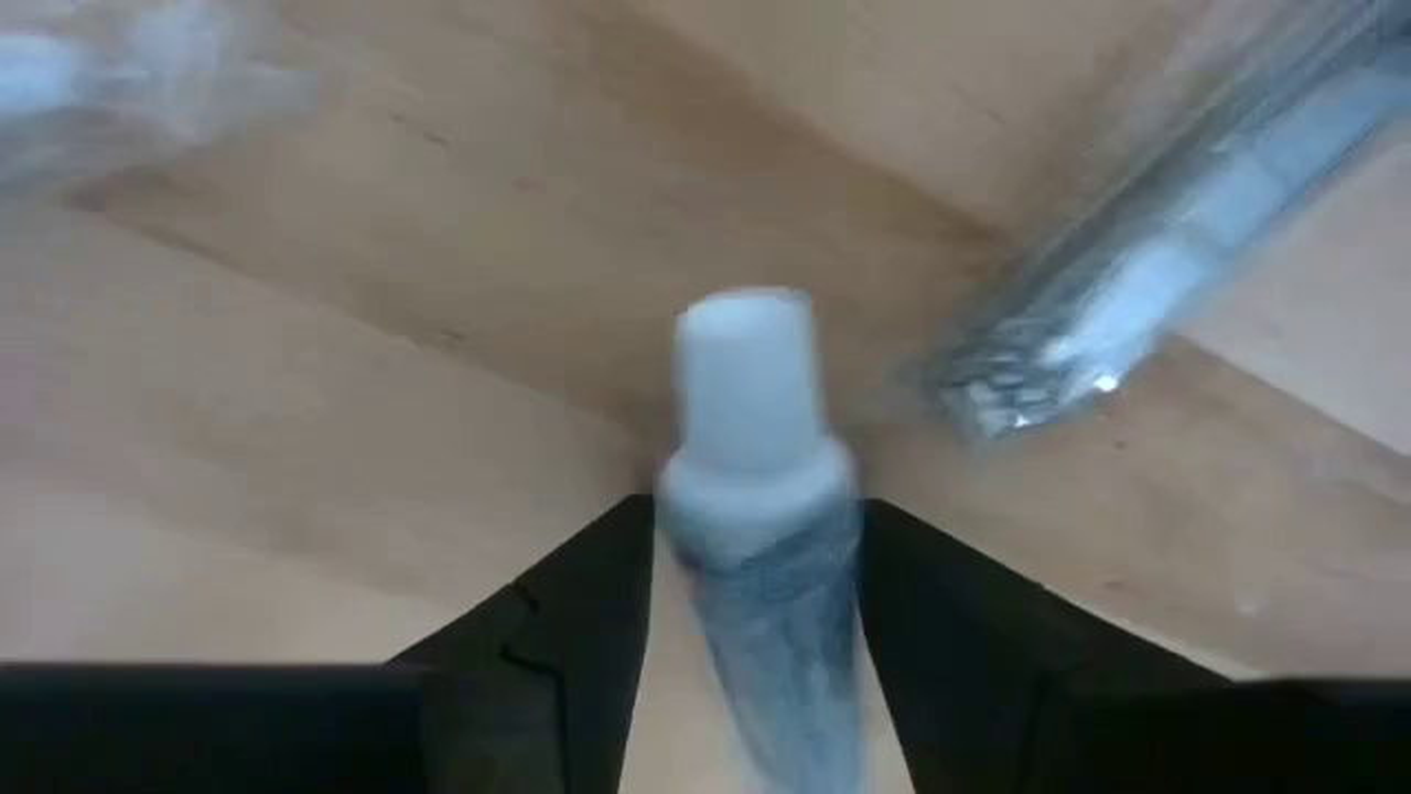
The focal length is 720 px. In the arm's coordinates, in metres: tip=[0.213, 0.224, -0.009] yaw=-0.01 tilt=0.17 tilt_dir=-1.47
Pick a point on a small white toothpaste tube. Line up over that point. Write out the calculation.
Small white toothpaste tube: at (757, 508)
Where the gripper would land: (765, 506)
Gap right in the image ≈ -0.003 m
Gap up in the image ≈ 0.007 m
Image right, in the arm's axes = (cos(yaw), sin(yaw)) = (cos(-0.01), sin(-0.01)) = (1.000, -0.010)
Image up, in the arm's axes = (-sin(yaw), cos(yaw)) = (0.010, 1.000)
Move = gap right × image right + gap up × image up = -0.003 × (1.000, -0.010) + 0.007 × (0.010, 1.000) = (-0.003, 0.007) m
Target = tip + move = (0.213, 0.224) + (-0.003, 0.007) = (0.210, 0.231) m
Distance to move = √((-0.003)² + 0.007²) = 0.008 m
Lined up before the move (within 0.02 m)? 0.008 < 0.02, so yes
